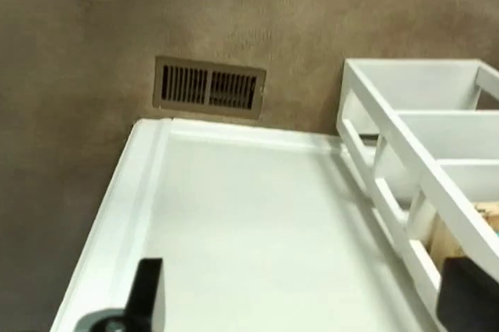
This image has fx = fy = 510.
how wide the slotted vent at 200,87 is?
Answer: 0.13 m
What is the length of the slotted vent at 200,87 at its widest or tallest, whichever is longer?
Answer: 0.28 m
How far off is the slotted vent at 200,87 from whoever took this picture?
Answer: 1.35 m
